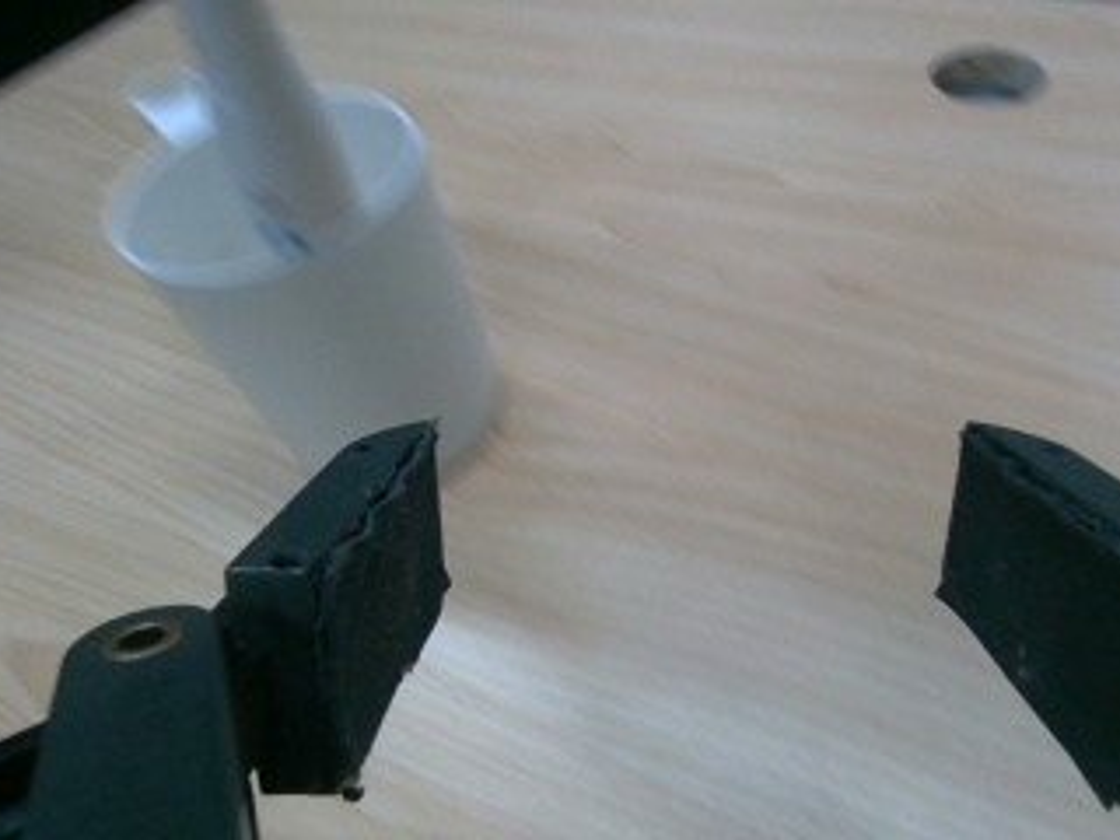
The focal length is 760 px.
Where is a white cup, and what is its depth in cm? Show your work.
Pixel: (344, 337)
Edges: (182, 318), (448, 232)
Span in pixels = √((448 - 182)² + (318 - 232)²) = 280 px
Actual span ≈ 6.7 cm
Depth = focal length · actual span / span in pixels = 760 · 6.7 / 280 = 18.2 cm
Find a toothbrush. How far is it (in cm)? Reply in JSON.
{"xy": [278, 131], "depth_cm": 16.1}
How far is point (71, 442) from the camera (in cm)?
27.3
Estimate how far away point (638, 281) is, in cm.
28.9
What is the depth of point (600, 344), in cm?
27.0
